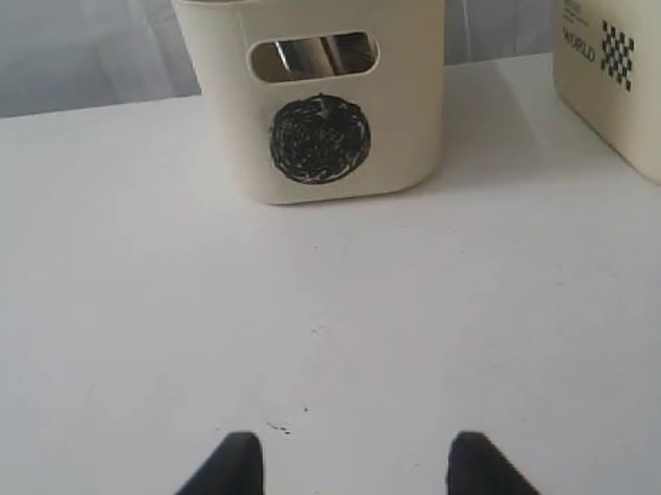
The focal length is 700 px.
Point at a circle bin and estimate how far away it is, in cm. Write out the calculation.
Pixel: (324, 133)
Edges: (203, 94), (441, 94)
Span in pixels = 441 − 203 = 238 px
True span ≈ 15.6 cm
Distance = focal length × true span / span in pixels = 700 × 15.6 / 238 = 45.9 cm
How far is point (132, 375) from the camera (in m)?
0.375
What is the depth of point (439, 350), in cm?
36.4
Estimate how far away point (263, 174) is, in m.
0.481
